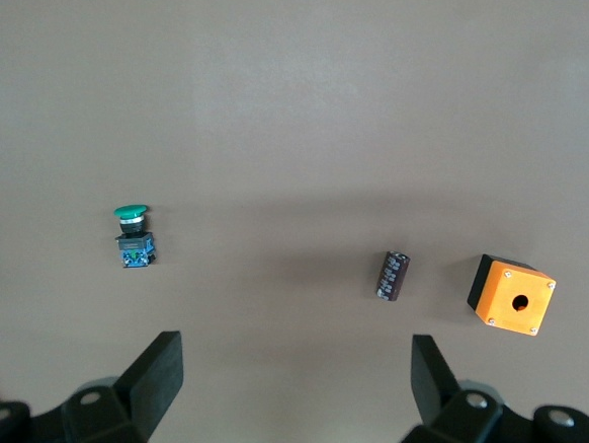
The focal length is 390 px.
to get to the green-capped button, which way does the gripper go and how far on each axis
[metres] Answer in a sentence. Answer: The green-capped button is 0.237 metres left, 0.008 metres up and 0.332 metres forward.
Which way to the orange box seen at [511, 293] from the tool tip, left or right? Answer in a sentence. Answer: I'd say right.
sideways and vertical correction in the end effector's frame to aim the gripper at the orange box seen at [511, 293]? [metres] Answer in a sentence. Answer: To line the gripper up with the orange box seen at [511, 293] in its own frame, it should move 0.247 metres right and 0.093 metres down.
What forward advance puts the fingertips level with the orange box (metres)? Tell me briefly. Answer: Looks like 0.315 metres.
